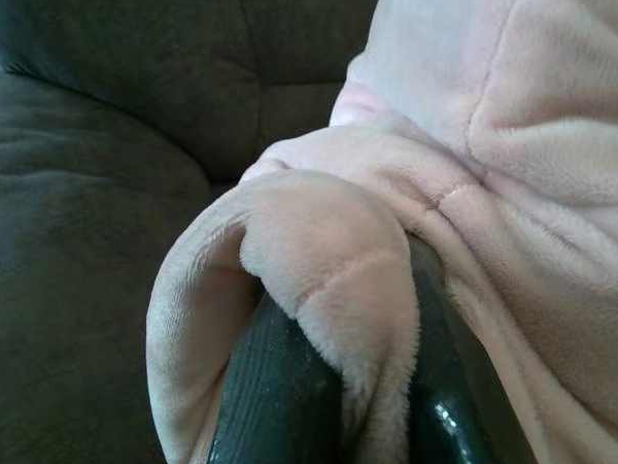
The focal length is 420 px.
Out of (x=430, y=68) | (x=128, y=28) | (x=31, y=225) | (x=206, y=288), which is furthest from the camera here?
(x=128, y=28)

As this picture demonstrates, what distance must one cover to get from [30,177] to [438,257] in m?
0.414

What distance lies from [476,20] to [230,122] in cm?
46.7

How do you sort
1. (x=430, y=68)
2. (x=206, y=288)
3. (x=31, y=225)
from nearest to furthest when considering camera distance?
(x=206, y=288)
(x=430, y=68)
(x=31, y=225)

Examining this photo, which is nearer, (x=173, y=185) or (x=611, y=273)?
(x=611, y=273)

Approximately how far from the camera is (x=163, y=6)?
0.435 metres

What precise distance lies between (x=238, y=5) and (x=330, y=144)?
1.374 ft

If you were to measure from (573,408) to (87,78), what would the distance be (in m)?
0.520

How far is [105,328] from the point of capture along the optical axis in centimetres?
31.4

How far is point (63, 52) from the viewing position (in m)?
0.440

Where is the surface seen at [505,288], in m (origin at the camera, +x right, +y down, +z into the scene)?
(0.040, 0.012, 0.086)

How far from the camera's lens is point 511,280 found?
0.084 metres

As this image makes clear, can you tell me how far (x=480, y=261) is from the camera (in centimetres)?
8.6

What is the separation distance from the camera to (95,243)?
359 mm

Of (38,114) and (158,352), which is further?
(38,114)

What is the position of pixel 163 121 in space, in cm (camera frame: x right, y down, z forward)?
(-17.2, -13.1, 49.6)

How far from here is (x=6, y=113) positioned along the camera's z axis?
1.431ft

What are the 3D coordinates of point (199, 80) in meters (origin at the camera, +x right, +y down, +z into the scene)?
(-0.126, -0.174, 0.480)

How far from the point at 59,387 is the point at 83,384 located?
0.55 inches

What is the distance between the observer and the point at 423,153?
92 millimetres

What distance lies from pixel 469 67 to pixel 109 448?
296 millimetres

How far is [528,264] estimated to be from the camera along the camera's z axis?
0.081m

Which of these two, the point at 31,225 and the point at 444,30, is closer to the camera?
the point at 444,30
